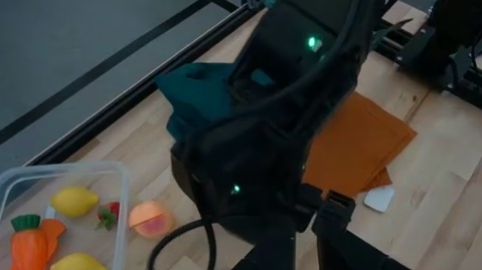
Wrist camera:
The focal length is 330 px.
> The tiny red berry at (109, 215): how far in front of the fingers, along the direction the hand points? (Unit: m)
About 0.319 metres
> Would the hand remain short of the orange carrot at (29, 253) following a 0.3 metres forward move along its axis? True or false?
False
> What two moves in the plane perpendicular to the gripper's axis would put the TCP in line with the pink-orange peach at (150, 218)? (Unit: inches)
7.1 inches left, then 5.6 inches down
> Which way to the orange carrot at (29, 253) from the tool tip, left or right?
Left
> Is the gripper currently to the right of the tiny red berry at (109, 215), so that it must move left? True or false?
True
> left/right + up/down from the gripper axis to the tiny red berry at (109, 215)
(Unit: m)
0.250 metres left, then 0.151 metres down
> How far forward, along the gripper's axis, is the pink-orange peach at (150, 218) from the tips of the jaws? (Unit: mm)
About 293 millimetres
